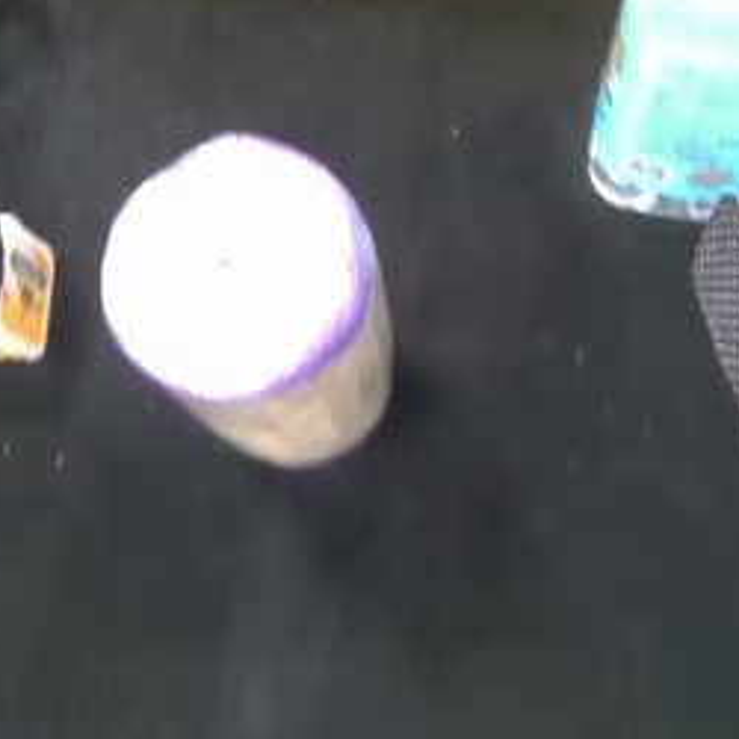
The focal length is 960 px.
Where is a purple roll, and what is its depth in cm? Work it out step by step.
Location: (240, 279)
Edge pixels: (172, 391), (356, 207)
Size in pixels = √((356 − 172)² + (391 − 207)²) = 260 px
True size ≈ 6.0 cm
Depth = focal length × true size ÷ size in pixels = 960 × 6.0 ÷ 260 = 22.2 cm
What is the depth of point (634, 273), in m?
0.320
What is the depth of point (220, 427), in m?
0.258
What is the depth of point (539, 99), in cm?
34.7
